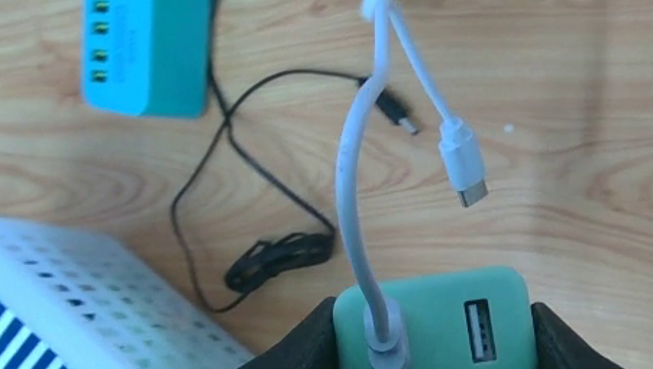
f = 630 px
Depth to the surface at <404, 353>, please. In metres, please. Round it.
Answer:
I'd estimate 0.12 m.
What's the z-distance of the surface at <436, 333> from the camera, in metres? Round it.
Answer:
I'd estimate 0.12 m.
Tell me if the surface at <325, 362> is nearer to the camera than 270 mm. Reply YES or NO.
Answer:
YES
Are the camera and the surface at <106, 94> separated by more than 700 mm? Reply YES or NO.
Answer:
NO
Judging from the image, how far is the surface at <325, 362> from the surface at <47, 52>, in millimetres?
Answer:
About 334 mm.
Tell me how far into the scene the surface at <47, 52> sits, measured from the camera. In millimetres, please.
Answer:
That's 389 mm.
